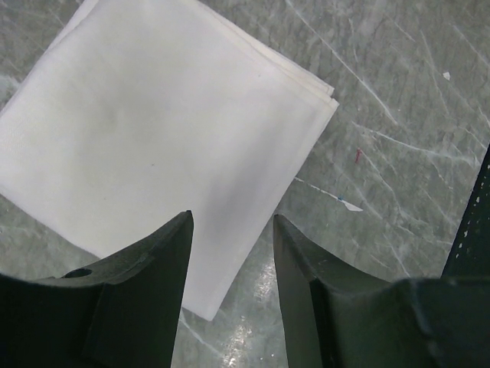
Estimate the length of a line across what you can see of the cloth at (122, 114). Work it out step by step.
Real span ≈ 24.5 cm
Edge pixels: (37, 64), (276, 205)
Apparent span = √((276 - 37)² + (205 - 64)²) = 277 px
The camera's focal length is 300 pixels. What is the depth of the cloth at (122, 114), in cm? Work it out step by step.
Distance from the camera = focal length × real span / apparent span = 300 × 24.5 / 277 = 26.5 cm
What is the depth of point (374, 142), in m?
0.301
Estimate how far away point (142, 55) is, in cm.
28.0
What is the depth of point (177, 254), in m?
0.118
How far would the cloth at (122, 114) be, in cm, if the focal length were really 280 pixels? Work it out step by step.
Distance from the camera = focal length × real span / apparent span = 280 × 24.5 / 277 = 24.8 cm
